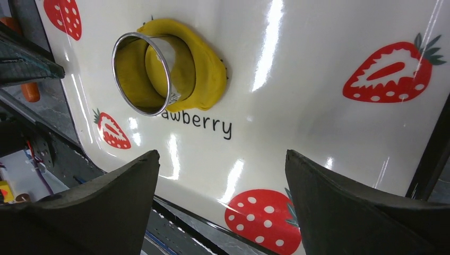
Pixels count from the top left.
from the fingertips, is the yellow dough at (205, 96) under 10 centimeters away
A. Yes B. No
A
